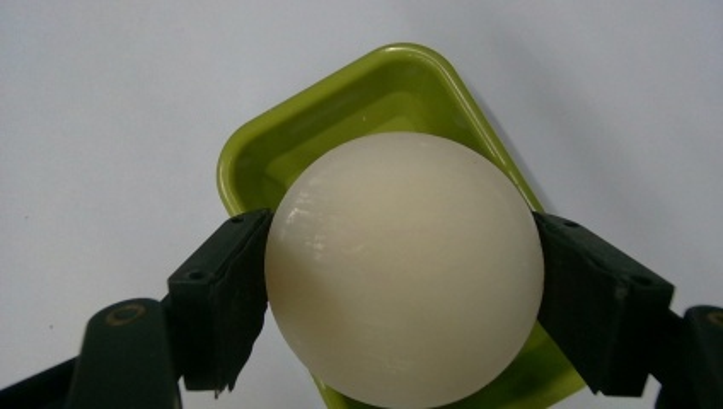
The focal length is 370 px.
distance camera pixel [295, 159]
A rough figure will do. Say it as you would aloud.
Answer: fifteen centimetres
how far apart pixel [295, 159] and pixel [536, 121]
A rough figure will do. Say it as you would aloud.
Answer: ten centimetres
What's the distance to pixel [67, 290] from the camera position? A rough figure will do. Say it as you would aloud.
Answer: seventeen centimetres
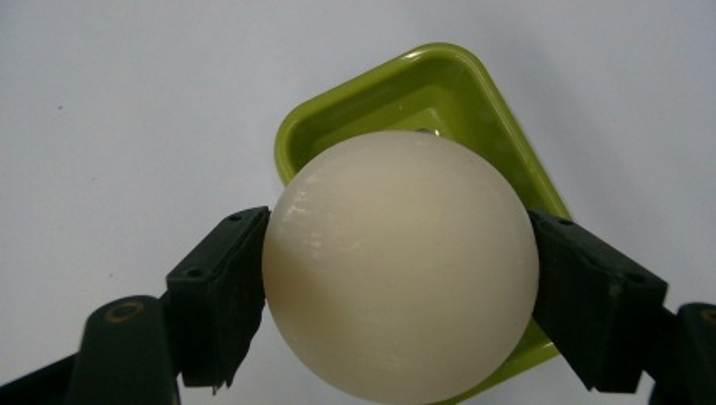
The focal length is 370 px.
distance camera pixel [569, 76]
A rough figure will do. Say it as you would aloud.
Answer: eighteen centimetres
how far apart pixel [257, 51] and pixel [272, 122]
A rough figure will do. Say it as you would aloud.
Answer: four centimetres
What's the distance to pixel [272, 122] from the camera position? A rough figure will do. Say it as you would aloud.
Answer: nineteen centimetres
